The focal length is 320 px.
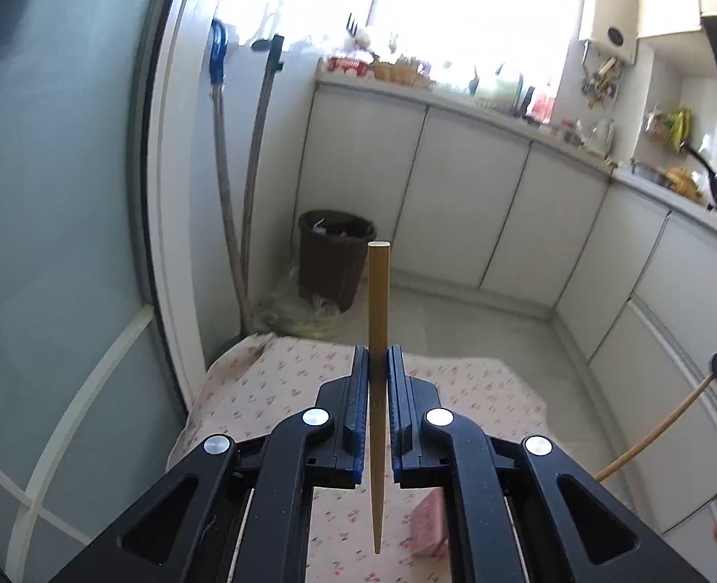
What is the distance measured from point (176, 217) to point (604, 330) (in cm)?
124.0

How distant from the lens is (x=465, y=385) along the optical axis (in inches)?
21.45

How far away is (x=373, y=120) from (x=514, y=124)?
49.8 centimetres

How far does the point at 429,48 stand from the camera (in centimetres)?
127.7

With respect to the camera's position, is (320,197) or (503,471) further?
(320,197)

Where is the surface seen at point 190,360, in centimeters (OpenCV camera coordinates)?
(-24.0, 9.9, 40.2)

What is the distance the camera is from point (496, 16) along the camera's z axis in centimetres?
111.7

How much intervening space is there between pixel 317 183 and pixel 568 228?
1.013 metres

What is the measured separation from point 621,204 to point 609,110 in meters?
0.837

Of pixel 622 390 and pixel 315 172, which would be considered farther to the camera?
pixel 315 172

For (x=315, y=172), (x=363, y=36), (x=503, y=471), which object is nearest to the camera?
(x=503, y=471)

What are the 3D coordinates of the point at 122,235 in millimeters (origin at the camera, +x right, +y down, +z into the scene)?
(-227, -50, 239)

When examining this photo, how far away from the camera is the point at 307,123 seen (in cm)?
100.9

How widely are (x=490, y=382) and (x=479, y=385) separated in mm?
32

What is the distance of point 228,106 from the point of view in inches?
19.70

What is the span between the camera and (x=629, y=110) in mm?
985

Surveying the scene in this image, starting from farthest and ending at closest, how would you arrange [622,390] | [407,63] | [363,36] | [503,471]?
1. [407,63]
2. [363,36]
3. [622,390]
4. [503,471]

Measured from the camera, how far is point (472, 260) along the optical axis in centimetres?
120.5

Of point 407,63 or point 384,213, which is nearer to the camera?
point 384,213

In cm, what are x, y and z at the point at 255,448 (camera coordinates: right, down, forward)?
(-2.8, 4.3, 7.6)

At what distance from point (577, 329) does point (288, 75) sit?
4.449 ft

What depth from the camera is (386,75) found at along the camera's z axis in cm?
97.2

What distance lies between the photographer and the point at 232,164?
0.606 metres
